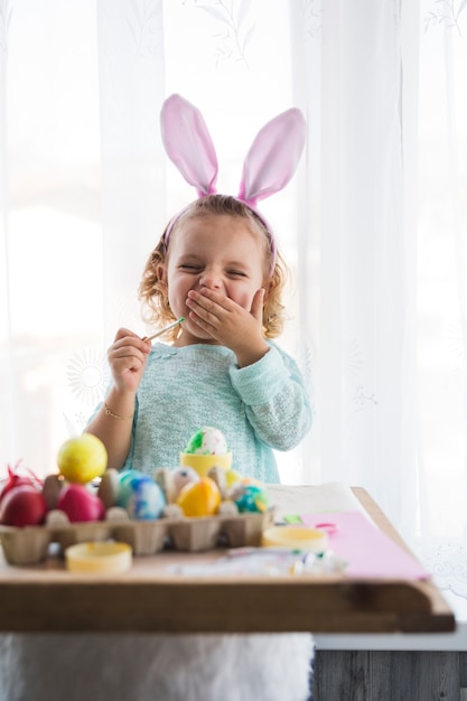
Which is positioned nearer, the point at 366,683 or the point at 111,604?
the point at 111,604

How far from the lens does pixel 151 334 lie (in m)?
1.34

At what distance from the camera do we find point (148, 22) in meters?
1.32

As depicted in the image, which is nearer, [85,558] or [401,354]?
[85,558]

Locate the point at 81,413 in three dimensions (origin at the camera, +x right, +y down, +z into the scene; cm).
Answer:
(-27, 11, 136)

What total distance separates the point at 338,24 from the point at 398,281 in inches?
17.6

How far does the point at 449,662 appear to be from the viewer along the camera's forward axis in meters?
1.38

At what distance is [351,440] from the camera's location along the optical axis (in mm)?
1334

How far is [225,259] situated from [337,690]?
0.80 m

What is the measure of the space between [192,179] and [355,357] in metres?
0.40

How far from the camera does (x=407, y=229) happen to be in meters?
1.32

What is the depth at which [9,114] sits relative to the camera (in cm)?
138

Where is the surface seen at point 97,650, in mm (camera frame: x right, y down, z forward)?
(-114, 251, 653)

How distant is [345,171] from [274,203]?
13 cm

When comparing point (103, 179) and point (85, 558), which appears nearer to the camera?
point (85, 558)

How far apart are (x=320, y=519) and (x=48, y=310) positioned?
2.47ft

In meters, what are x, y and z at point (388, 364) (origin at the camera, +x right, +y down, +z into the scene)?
(0.26, 0.02, 1.32)

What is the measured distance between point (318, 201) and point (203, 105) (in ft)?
0.86

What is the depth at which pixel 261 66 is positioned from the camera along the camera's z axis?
4.40 ft

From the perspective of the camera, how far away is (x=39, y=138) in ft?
4.51

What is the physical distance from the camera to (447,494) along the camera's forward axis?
4.38 feet
